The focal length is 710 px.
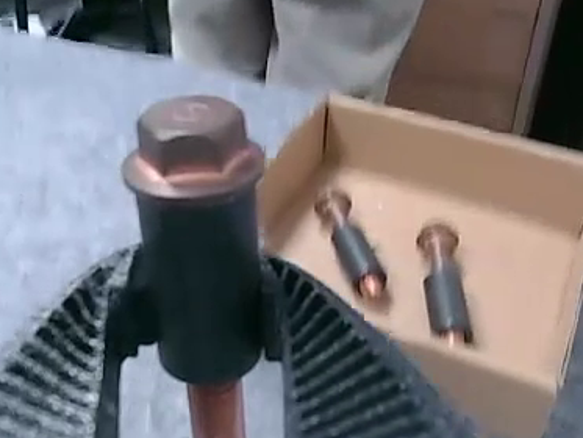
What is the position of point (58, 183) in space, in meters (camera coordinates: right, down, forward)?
(-0.136, -0.020, 0.408)

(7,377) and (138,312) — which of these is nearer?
(7,377)

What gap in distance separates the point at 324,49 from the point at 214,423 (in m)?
0.591

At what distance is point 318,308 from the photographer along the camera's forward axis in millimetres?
118

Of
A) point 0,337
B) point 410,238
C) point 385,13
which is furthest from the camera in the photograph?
point 385,13

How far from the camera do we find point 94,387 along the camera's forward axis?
0.309 feet

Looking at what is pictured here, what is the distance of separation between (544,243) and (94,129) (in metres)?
0.279

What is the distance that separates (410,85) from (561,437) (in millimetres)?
898

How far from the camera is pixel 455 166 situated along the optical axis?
0.384 m

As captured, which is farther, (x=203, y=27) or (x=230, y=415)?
(x=203, y=27)

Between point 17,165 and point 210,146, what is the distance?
35.5cm

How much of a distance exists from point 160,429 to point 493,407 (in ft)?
0.420

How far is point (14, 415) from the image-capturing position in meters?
0.088

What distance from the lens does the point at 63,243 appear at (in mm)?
370

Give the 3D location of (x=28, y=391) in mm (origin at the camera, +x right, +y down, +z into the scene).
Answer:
(-34, 22, 92)

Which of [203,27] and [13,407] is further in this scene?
[203,27]

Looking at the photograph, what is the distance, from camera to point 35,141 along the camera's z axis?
444 millimetres

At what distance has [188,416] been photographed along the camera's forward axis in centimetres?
29.0

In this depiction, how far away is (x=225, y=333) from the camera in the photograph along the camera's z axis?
122mm

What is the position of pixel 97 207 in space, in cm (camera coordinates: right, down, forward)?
(-10.8, -0.6, 39.1)

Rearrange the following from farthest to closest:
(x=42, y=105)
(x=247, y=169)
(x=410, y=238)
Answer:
(x=42, y=105) > (x=410, y=238) > (x=247, y=169)

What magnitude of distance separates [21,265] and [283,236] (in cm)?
13.5

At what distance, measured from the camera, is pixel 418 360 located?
0.276 metres
